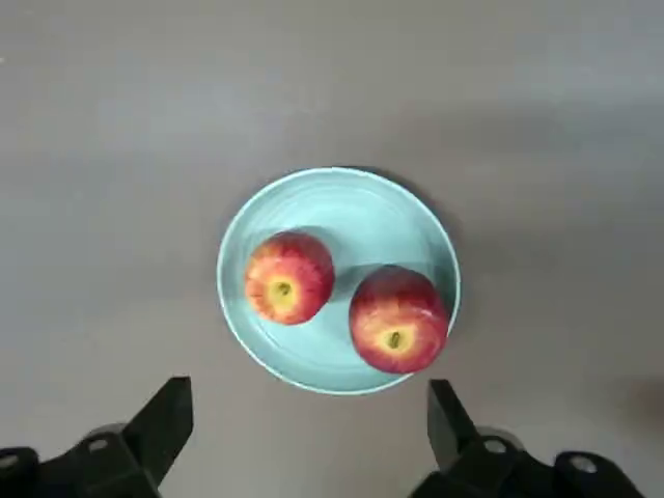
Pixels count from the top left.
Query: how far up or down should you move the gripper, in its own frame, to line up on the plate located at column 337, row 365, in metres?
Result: 0.076 down
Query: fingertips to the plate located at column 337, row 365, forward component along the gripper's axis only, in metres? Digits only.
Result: 0.201
